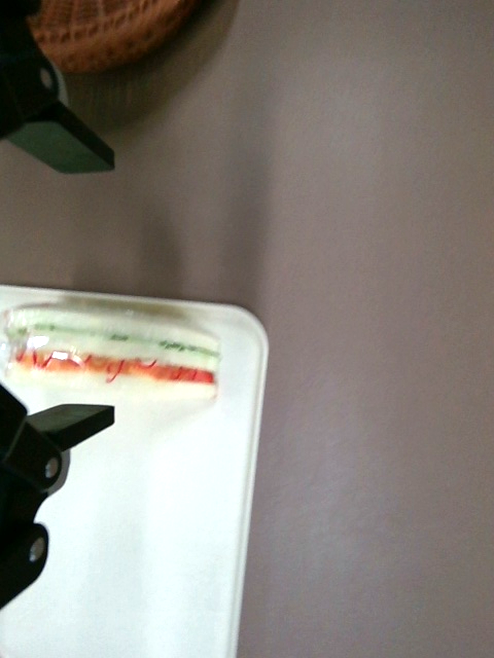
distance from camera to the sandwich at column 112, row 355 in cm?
26.4 centimeters.
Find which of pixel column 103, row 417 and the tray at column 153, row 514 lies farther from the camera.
The tray at column 153, row 514.
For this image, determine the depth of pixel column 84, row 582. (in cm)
31.4 centimeters.
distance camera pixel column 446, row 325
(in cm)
30.5 centimeters.
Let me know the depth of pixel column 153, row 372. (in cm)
28.4 centimeters.
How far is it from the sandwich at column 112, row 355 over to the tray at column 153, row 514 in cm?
13.9 centimeters.
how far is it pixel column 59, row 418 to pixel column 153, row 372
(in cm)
16.5 centimeters.
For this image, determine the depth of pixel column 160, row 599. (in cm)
30.6 centimeters.
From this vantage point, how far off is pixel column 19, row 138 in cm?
15.5 centimeters.
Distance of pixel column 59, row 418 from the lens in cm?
11.9 centimeters.
